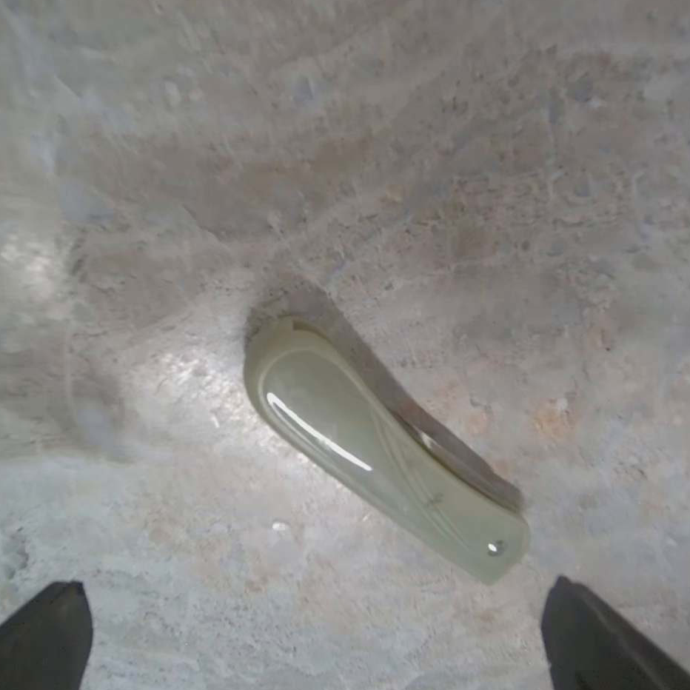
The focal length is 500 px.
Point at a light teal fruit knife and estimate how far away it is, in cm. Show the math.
Location: (311, 397)
Edges: (350, 488), (406, 427)
Size in pixels = √((406 − 350)² + (488 − 427)²) = 83 px
Actual size ≈ 1.9 cm
Distance = focal length × actual size ÷ size in pixels = 500 × 1.9 ÷ 83 = 11.4 cm
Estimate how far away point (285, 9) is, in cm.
8.3
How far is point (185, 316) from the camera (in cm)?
10.2
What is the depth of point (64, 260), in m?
0.094
